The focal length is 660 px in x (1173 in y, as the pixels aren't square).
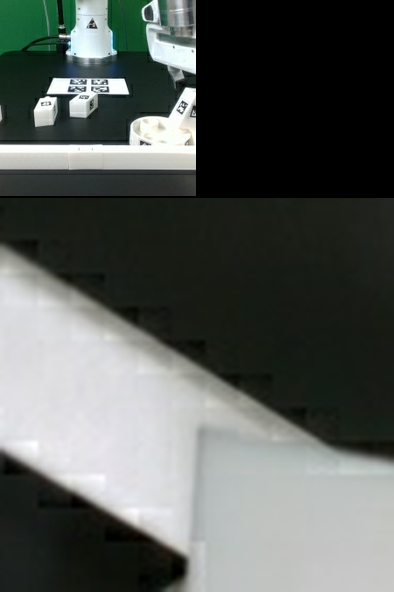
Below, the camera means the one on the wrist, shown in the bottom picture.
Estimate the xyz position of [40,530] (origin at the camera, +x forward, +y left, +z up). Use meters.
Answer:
(0.176, 0.039, -0.020)

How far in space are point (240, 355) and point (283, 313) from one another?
0.012 m

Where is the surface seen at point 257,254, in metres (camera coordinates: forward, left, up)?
(0.167, -0.015, 0.020)

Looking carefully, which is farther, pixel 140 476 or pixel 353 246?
pixel 353 246

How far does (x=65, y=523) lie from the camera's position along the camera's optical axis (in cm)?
17.5

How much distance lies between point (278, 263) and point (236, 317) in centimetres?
1.3

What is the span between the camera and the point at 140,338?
0.146 m

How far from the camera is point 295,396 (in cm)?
16.7

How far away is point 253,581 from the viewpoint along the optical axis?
0.074 metres

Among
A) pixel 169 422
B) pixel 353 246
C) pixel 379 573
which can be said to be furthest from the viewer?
pixel 353 246

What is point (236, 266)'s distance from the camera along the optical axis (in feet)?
0.549

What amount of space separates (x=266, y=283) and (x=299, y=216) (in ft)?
0.041

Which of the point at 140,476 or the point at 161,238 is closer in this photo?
the point at 140,476

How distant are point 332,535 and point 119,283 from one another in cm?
10.6

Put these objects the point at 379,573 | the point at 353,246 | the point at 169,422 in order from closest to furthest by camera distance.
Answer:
the point at 379,573
the point at 169,422
the point at 353,246

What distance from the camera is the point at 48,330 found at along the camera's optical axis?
0.141 meters

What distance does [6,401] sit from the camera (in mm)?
143

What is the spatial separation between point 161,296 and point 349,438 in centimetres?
5.1

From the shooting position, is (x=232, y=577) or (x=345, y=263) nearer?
(x=232, y=577)

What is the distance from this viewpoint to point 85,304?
146 millimetres

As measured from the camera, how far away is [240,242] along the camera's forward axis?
0.167m

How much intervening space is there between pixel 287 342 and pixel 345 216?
0.075 ft

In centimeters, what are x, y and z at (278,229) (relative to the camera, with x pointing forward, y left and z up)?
(16.6, -2.0, 2.3)
